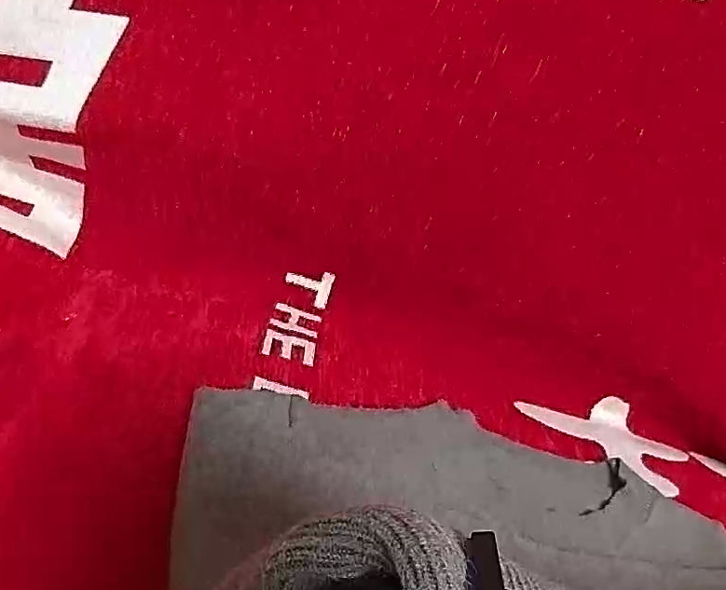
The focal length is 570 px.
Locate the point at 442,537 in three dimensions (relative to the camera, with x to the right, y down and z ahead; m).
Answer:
(0.014, 0.044, 0.097)

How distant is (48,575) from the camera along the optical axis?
19.9cm

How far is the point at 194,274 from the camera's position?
0.388 meters

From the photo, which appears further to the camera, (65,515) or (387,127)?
(387,127)

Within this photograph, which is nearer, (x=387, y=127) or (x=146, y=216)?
(x=387, y=127)

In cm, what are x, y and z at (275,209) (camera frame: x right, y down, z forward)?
(-5.5, -5.4, 35.3)

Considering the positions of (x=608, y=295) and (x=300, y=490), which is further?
(x=608, y=295)

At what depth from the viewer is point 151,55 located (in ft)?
1.076

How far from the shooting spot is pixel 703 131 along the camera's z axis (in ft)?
1.009

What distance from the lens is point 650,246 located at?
1.080 feet

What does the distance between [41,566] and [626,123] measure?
1.260 feet

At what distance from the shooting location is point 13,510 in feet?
0.721

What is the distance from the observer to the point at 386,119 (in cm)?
32.2

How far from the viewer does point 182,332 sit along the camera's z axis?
13.47 inches

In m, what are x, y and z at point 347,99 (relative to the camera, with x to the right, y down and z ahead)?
(-0.012, -0.114, 0.322)

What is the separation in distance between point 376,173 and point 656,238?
0.178 m

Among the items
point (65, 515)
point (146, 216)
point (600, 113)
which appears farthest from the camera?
point (146, 216)

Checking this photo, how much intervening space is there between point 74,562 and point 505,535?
0.716 ft

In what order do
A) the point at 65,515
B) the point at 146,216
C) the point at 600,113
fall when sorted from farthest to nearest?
the point at 146,216
the point at 600,113
the point at 65,515

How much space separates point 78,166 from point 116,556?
0.262m

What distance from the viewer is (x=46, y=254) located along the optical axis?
36.3cm

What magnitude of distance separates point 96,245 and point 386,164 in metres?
0.216

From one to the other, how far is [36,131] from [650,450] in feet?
1.701
